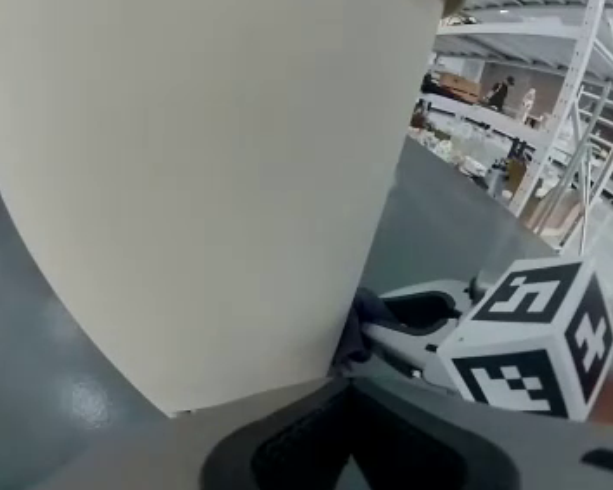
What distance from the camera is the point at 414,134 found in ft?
6.46

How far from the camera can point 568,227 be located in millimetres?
1005

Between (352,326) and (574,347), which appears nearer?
(574,347)

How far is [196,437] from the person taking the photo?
0.226 feet

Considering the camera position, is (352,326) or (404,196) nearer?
(352,326)

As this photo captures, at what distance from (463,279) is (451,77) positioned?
1809mm

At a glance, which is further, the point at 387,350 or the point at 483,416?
the point at 387,350

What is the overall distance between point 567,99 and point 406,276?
0.87 m

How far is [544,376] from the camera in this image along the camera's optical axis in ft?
0.26

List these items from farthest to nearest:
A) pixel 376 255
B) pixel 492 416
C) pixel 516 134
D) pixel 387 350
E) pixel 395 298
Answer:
pixel 516 134, pixel 376 255, pixel 395 298, pixel 387 350, pixel 492 416

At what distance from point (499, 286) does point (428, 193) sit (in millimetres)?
804

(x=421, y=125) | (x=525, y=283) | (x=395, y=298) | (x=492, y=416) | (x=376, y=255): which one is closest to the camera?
(x=492, y=416)

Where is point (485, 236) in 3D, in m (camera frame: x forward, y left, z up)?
(0.637, -0.506, 0.026)

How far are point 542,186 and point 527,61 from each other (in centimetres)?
98.0

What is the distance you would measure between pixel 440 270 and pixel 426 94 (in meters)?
1.40

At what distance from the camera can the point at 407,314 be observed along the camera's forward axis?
0.24 m

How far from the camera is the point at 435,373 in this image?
14.6cm

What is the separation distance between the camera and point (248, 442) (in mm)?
67

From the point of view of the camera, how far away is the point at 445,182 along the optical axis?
96.2 cm

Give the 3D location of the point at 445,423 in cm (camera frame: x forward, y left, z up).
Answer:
(6.3, -4.1, -5.5)

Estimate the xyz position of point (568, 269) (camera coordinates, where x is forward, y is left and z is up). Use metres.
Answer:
(0.098, -0.139, -0.013)

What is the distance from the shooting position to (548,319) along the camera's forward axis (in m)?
0.08

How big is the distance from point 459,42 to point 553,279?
1.96 metres
